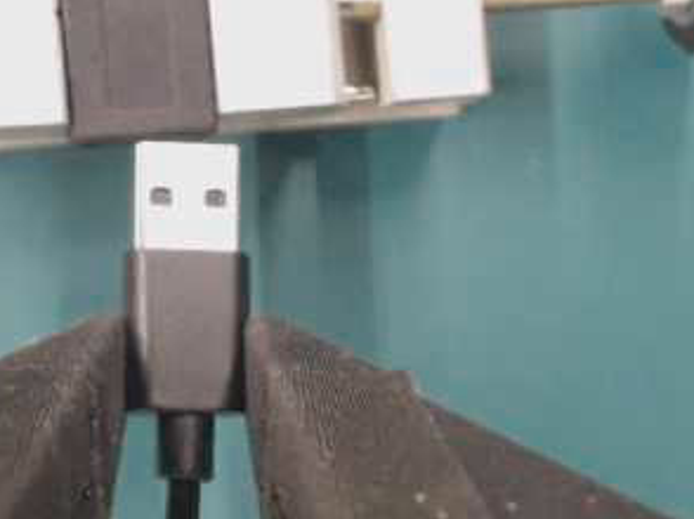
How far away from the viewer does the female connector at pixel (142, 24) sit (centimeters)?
Approx. 17.9 cm
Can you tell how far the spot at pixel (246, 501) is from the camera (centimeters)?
Approx. 19.8 cm
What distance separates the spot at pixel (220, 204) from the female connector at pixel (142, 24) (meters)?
Approx. 0.025 m
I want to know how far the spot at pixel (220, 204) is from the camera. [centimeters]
Approx. 16.9 cm
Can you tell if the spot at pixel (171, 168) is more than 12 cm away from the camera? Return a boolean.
True
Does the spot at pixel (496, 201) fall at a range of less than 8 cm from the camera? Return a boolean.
False
